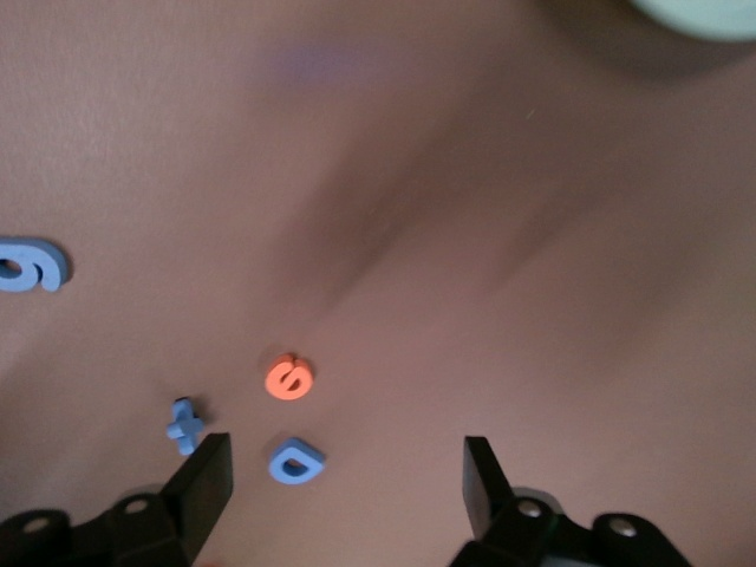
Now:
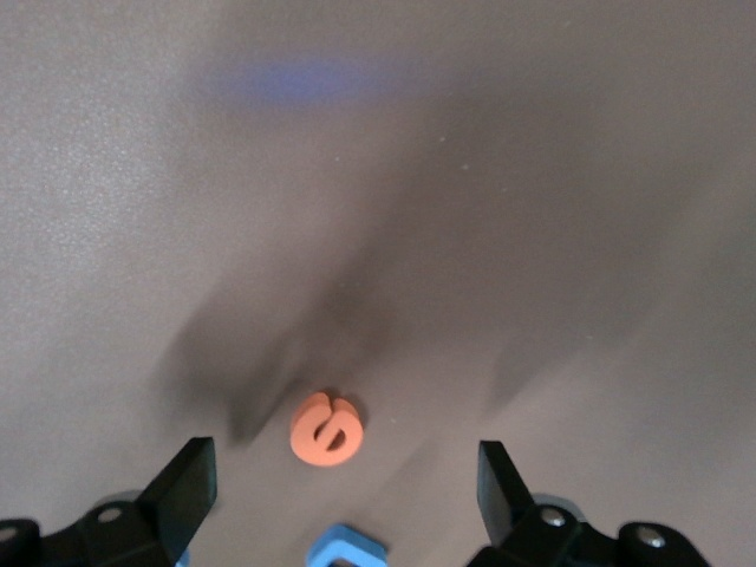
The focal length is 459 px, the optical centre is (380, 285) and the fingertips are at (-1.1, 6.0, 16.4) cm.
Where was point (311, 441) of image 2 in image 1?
[278, 384]
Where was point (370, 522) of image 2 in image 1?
[314, 437]
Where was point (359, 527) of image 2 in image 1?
[306, 440]
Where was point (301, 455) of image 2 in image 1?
[271, 392]
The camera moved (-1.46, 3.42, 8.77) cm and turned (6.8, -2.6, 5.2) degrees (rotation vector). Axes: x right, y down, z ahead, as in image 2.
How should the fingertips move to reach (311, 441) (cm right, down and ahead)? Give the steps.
In image 1: (278, 384)
Lens distortion: small
Corrected for the turn = (278, 384) rotated by (-6.8, 2.6, -5.2) degrees = (309, 450)
Parallax in y = 450 - 441 = 9 px, too small to triangulate
Depth ~ 16.3 cm
Right of the camera = (x - centre x) * depth / focal length = (311 - 380) * 16.3 / 459 = -2.5 cm
Down from the camera = (y - centre y) * depth / focal length = (441 - 285) * 16.3 / 459 = 5.5 cm
From the fingertips = (right, down, depth) - fingertips = (-2.5, 5.5, 16.3) - (-1.1, 6.0, 16.4) = (-1.4, -0.5, -0.1) cm
Between the fingers? yes
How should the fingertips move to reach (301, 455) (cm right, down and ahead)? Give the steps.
In image 1: (271, 392)
Lens distortion: small
Corrected for the turn = (271, 392) rotated by (-6.8, 2.6, -5.2) degrees = (302, 459)
Parallax in y = 459 - 455 = 4 px, too small to triangulate
Depth ~ 16.4 cm
Right of the camera = (x - centre x) * depth / focal length = (301 - 380) * 16.4 / 459 = -2.8 cm
Down from the camera = (y - centre y) * depth / focal length = (455 - 285) * 16.4 / 459 = 6.1 cm
From the fingertips = (right, down, depth) - fingertips = (-2.8, 6.1, 16.4) - (-1.1, 6.0, 16.4) = (-1.7, 0.1, 0.0) cm
Between the fingers? yes
